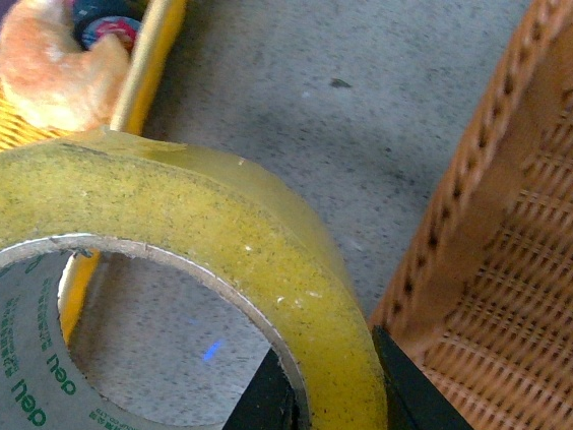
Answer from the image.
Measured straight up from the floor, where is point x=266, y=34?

around 0mm

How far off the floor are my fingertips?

around 145mm

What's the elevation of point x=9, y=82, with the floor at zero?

around 57mm

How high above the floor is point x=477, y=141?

around 64mm

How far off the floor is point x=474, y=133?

around 64mm

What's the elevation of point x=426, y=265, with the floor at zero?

around 64mm

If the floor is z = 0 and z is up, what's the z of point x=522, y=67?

around 65mm

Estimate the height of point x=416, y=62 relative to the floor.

around 0mm

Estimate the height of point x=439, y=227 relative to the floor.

around 64mm

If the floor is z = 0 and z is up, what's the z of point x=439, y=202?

around 64mm

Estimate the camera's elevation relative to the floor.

around 244mm

